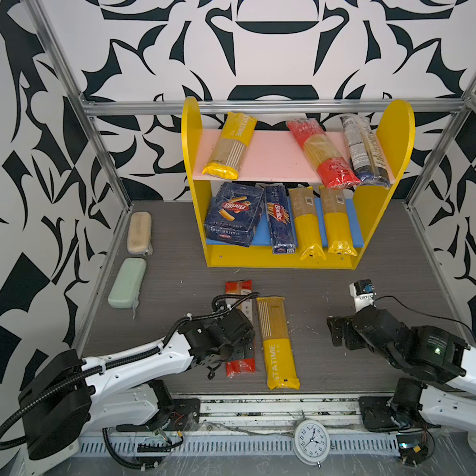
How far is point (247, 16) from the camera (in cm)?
78.1
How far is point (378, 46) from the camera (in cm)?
83.7
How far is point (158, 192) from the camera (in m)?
1.24
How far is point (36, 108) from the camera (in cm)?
76.8
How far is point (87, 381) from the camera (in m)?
0.43
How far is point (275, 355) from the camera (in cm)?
82.0
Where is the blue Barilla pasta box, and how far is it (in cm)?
(232, 213), 91.7 cm
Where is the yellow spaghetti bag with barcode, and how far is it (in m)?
(338, 222), 0.939 m
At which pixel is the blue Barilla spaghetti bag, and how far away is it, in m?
(282, 228), 0.910 m
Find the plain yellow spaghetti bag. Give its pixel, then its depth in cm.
(307, 220), 94.9 cm
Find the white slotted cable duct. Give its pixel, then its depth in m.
(237, 445), 0.712 m
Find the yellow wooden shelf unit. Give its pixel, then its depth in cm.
(276, 213), 94.5 cm
